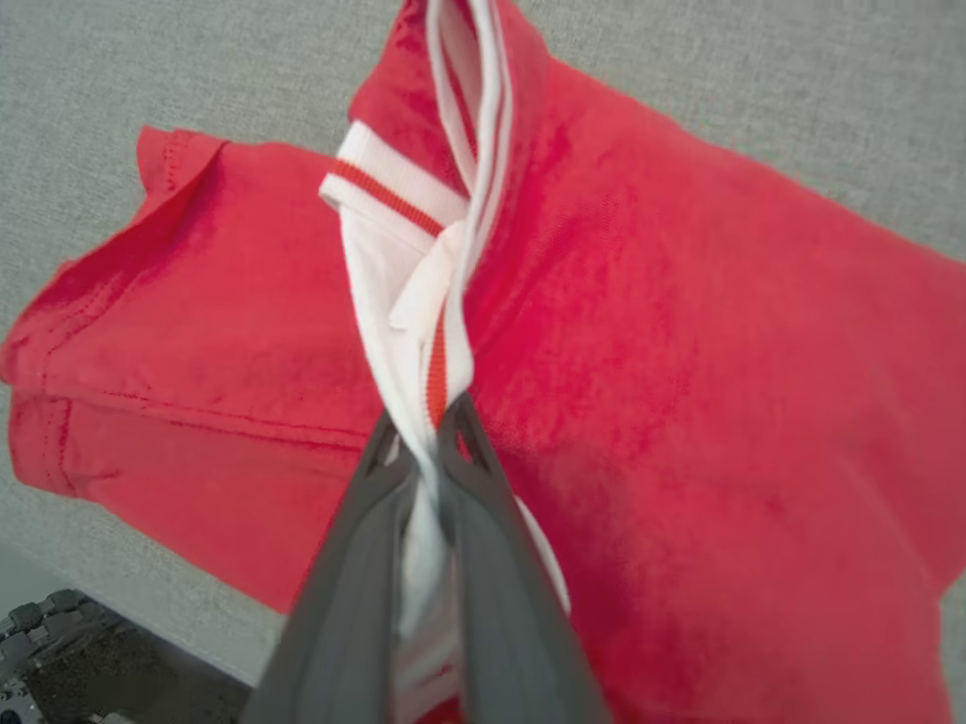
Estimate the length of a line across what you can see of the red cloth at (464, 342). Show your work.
Real size ~ 25.8 cm
Edge pixels: (141, 176), (946, 590)
Size in pixels = sqrt((946 - 141)**2 + (590 - 176)**2) = 905 px
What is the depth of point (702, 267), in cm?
12.7
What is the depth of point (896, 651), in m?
0.110
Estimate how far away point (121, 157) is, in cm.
18.7
